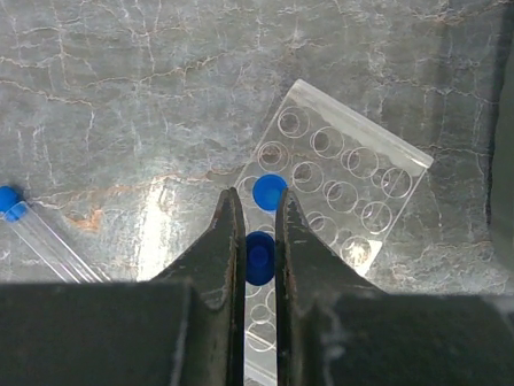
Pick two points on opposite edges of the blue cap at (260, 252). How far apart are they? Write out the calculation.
Actual size: about 1.5 cm
Edges: (259, 285), (261, 231)
Size in pixels = sqrt((261 - 259)^2 + (285 - 231)^2) = 54 px
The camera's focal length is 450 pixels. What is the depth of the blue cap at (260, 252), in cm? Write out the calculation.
Distance = focal length * actual size / size in pixels = 450 * 1.5 / 54 = 12.5 cm
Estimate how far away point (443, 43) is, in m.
0.247
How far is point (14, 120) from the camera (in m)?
0.236
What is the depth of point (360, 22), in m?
0.245
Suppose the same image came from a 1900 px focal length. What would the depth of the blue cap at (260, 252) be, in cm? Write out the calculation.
Distance = focal length * actual size / size in pixels = 1900 * 1.5 / 54 = 52.8 cm
